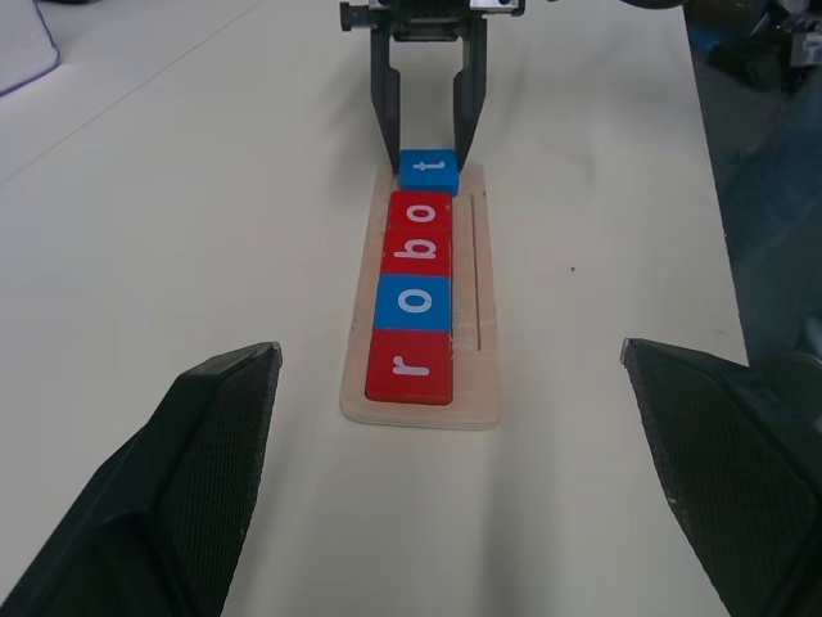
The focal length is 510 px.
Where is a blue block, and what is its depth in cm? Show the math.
Location: (412, 302)
Opposite edges: (376, 301), (449, 304)
Span in pixels = √((449 - 376)² + (304 - 301)²) = 73 px
Real span ≈ 3.3 cm
Distance from the camera = focal length × real span / span in pixels = 510 × 3.3 / 73 = 23.1 cm
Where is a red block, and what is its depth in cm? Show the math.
Location: (409, 363)
Opposite edges: (367, 367), (451, 367)
Span in pixels = 451 - 367 = 84 px
Real span ≈ 3.5 cm
Distance from the camera = focal length × real span / span in pixels = 510 × 3.5 / 84 = 21.2 cm
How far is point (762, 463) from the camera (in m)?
0.064
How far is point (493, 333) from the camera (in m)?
0.234
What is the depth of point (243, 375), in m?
0.083
